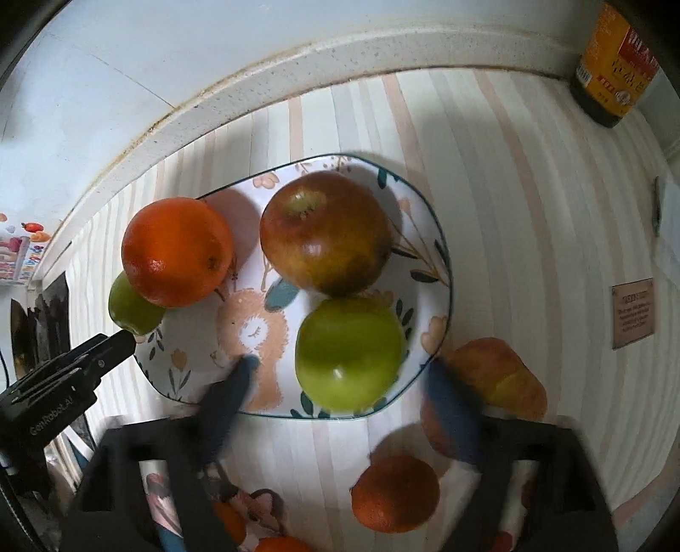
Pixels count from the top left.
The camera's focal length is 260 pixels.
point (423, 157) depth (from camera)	6.2 inches
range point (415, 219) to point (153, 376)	9.5 inches
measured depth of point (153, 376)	7.2 inches
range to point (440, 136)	6.1 inches
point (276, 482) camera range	6.9 inches
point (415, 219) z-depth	5.2 inches
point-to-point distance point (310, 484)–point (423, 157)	10.2 inches
